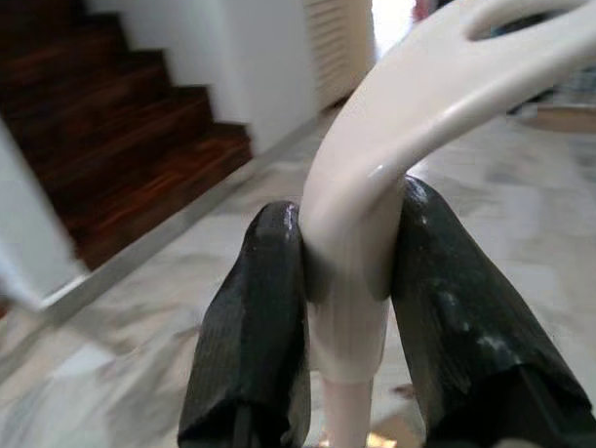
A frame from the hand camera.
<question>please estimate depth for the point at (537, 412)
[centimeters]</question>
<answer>6.8 cm</answer>
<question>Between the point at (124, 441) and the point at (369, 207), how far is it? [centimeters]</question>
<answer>102.0 cm</answer>
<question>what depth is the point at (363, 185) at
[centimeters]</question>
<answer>6.3 cm</answer>
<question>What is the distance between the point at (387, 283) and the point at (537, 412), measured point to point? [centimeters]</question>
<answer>3.4 cm</answer>
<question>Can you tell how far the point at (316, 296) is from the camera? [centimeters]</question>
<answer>8.5 cm</answer>
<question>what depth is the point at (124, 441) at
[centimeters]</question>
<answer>87.3 cm</answer>
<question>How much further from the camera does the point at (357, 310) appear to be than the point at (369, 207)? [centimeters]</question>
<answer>2.2 cm</answer>
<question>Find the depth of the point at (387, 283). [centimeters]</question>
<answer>8.3 cm</answer>
